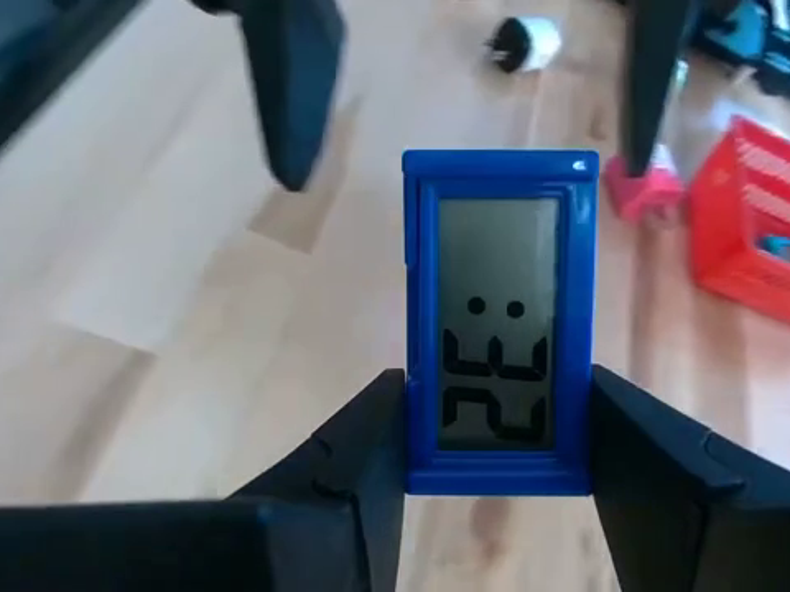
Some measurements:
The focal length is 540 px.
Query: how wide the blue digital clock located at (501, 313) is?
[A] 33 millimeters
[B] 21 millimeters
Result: [A] 33 millimeters
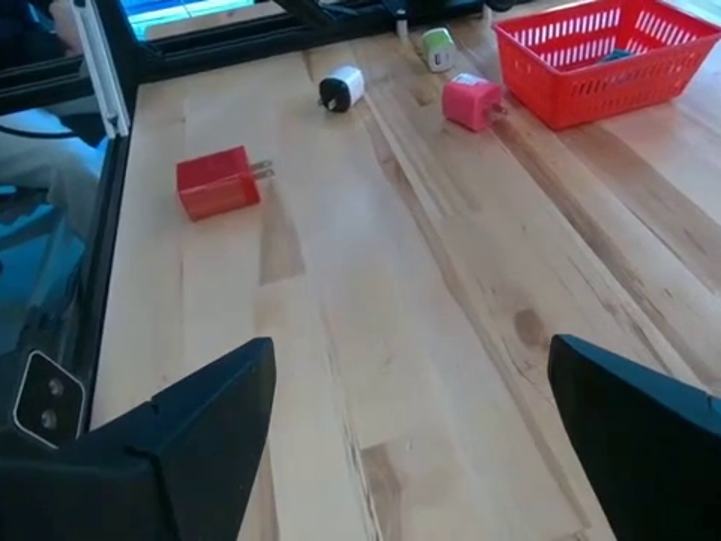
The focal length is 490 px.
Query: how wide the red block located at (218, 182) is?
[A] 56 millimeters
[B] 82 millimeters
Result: [A] 56 millimeters
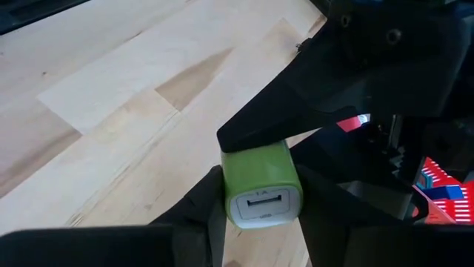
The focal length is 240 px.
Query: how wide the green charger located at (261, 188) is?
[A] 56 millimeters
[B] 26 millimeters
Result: [B] 26 millimeters
